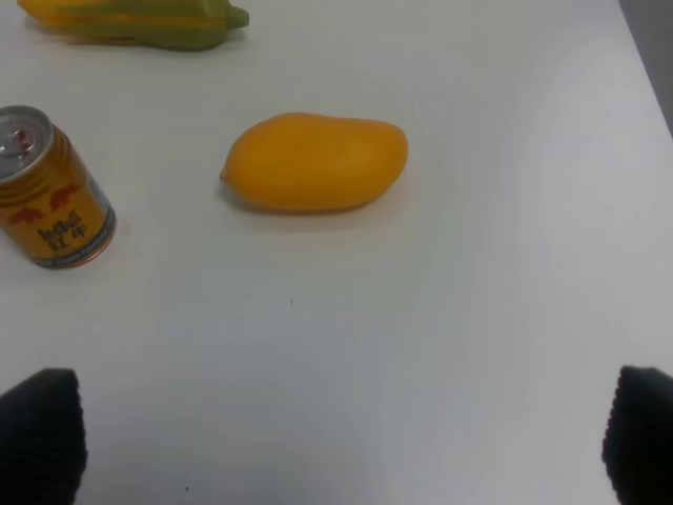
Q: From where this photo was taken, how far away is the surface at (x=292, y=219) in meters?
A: 0.441 meters.
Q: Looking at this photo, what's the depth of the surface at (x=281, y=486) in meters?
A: 0.346 meters.
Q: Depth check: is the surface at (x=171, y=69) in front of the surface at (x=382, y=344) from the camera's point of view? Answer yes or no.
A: No.
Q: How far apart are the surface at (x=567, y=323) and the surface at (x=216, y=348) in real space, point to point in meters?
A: 0.215 meters.
